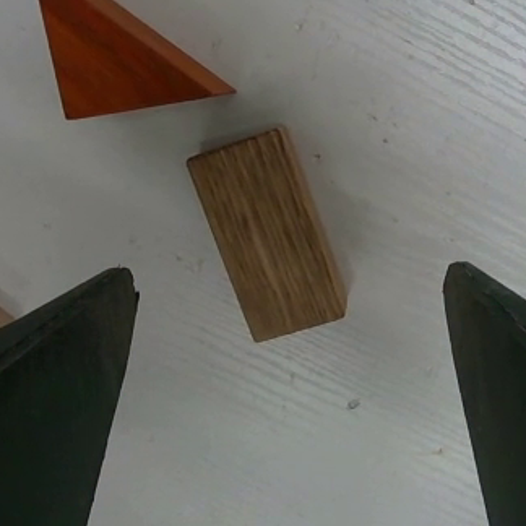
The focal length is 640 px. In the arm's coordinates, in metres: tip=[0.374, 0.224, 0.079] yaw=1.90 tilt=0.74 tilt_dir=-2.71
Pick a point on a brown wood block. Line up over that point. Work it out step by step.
Brown wood block: pixel (252, 190)
Going straight down, the gripper lands at: (305, 245)
Offset right in the picture ~ -0.016 m
Offset up in the picture ~ 0.016 m
Picture right, in the arm's axes = (cos(yaw), sin(yaw)) = (cos(1.90), sin(1.90)) = (-0.323, 0.946)
Picture up, in the arm's axes = (-sin(yaw), cos(yaw)) = (-0.946, -0.323)
Move = offset right * picture right + offset up * picture up = -0.016 * (-0.323, 0.946) + 0.016 * (-0.946, -0.323) = (-0.010, -0.020) m
Target = tip + move = (0.374, 0.224) + (-0.010, -0.020) = (0.364, 0.204) m
Length of the move = sqrt((-0.010)**2 + (-0.020)**2) = 0.022 m
Already lined up (within 0.02 m)? 0.022 >= 0.02, so no
